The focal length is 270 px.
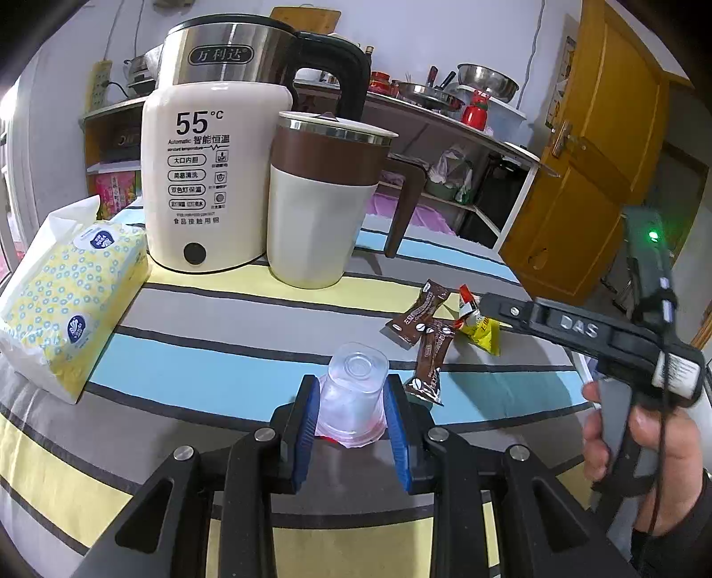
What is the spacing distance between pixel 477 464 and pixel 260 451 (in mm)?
64

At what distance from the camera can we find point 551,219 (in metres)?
0.95

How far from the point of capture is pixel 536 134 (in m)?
0.95

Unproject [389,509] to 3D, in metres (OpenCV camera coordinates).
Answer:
(0.019, 0.104, 0.114)

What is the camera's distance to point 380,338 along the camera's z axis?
20.7 centimetres

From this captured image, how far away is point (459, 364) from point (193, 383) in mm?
191

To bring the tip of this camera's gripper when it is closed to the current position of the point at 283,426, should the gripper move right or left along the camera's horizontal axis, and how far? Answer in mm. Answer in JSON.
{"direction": "left", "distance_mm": 23}

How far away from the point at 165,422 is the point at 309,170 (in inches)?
6.93

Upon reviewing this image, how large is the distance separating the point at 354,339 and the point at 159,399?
141 millimetres

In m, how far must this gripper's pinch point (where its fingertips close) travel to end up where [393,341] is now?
0.08

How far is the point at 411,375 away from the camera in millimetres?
186

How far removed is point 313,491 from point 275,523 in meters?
0.03

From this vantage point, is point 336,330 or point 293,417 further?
point 336,330

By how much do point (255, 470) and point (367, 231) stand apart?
313 millimetres

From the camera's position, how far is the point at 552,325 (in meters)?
0.12

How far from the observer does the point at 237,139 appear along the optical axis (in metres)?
0.15

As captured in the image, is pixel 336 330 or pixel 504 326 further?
pixel 504 326

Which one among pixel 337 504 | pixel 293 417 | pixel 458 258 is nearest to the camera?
pixel 293 417

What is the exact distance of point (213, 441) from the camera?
120 millimetres

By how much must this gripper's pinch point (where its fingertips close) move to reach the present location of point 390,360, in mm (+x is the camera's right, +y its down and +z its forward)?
(27, 1, 62)

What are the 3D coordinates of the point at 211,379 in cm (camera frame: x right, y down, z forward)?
(-8.5, 4.2, 14.6)

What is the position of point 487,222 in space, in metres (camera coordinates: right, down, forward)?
(0.561, -0.367, 0.998)

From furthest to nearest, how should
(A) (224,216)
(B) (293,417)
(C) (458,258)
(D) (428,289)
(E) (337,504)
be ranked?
(C) (458,258)
(D) (428,289)
(A) (224,216)
(E) (337,504)
(B) (293,417)

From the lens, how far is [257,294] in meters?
0.21

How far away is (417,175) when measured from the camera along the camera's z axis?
0.630ft

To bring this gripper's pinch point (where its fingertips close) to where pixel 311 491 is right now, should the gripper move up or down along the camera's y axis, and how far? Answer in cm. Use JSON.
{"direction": "down", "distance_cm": 5.6}

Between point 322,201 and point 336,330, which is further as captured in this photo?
point 336,330
